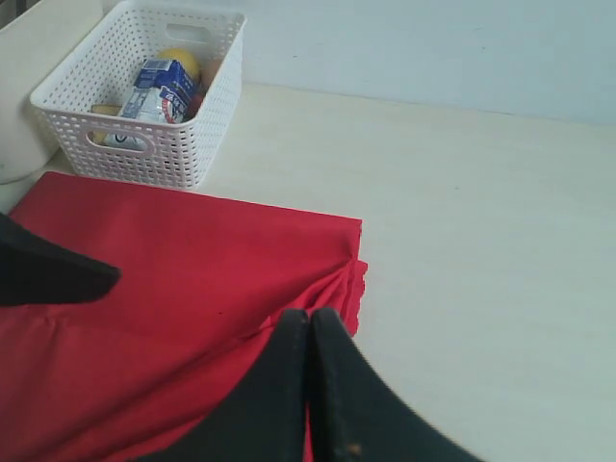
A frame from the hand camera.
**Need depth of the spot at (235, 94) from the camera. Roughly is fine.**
55 cm from the camera.

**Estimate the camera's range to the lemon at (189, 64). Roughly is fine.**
54 cm.

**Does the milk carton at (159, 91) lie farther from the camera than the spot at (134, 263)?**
yep

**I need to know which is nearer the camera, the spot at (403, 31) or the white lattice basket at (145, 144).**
The white lattice basket at (145, 144) is closest.

